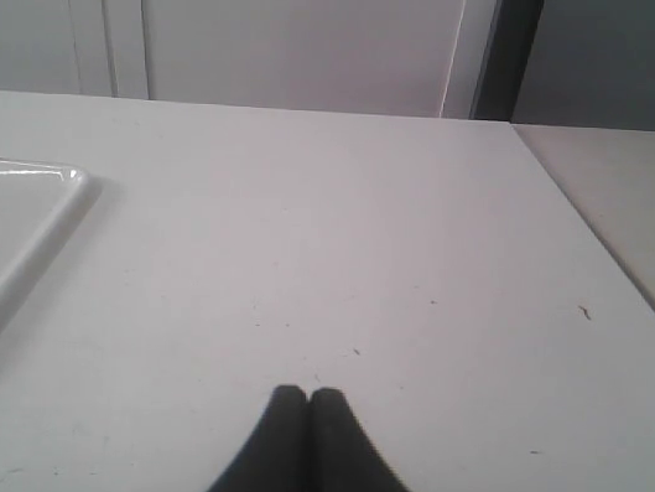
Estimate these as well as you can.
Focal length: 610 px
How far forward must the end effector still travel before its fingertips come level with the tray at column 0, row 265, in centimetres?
30.1 centimetres
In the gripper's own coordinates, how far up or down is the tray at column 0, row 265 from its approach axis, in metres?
down: 0.072 metres
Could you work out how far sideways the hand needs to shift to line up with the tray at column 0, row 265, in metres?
left: 0.209 metres
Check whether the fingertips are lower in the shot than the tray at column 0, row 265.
yes
